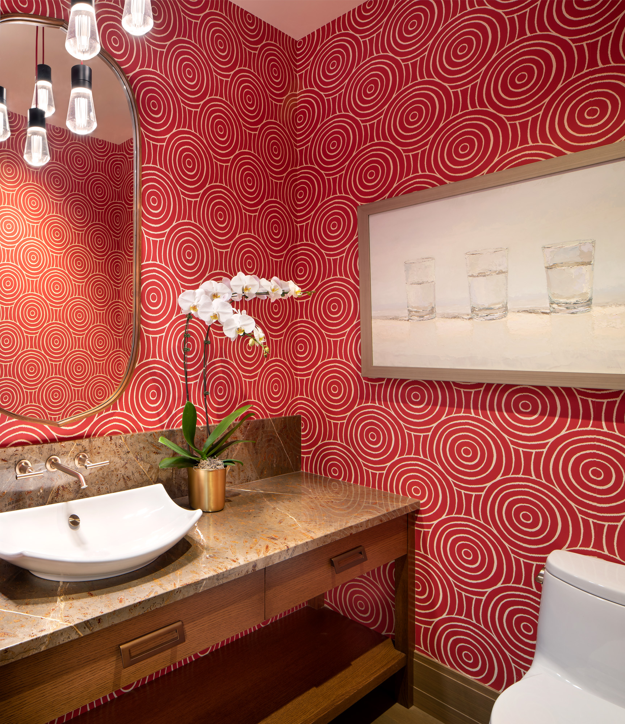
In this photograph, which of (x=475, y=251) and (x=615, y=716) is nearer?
(x=615, y=716)

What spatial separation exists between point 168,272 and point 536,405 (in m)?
1.32

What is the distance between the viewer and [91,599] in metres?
1.01

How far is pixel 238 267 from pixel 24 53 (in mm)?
930

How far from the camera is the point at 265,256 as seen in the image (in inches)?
80.3

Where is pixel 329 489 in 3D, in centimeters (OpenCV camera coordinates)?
(7, 50, 186)

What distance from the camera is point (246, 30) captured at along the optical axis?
1948 millimetres

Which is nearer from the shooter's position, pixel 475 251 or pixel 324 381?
pixel 475 251

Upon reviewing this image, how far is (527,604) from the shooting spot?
57.4 inches

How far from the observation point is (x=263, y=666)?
162 centimetres

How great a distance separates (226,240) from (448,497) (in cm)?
129

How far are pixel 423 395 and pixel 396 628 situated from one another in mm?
879

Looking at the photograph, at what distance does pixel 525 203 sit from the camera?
1437mm

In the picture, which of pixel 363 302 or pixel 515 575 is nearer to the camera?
pixel 515 575

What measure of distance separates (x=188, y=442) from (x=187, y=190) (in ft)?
3.06

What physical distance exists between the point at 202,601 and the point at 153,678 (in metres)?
0.70

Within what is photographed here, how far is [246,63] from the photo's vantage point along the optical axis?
1952mm

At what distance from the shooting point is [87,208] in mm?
1484

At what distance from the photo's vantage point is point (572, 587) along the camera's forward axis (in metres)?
1.24

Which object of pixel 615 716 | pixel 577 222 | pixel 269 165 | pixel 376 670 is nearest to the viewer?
pixel 615 716

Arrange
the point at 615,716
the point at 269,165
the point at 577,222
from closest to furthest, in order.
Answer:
the point at 615,716, the point at 577,222, the point at 269,165

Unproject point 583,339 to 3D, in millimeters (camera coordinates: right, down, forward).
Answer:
(773, -64, 1335)

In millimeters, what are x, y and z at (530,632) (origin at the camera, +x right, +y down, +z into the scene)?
(673, 836, 1446)
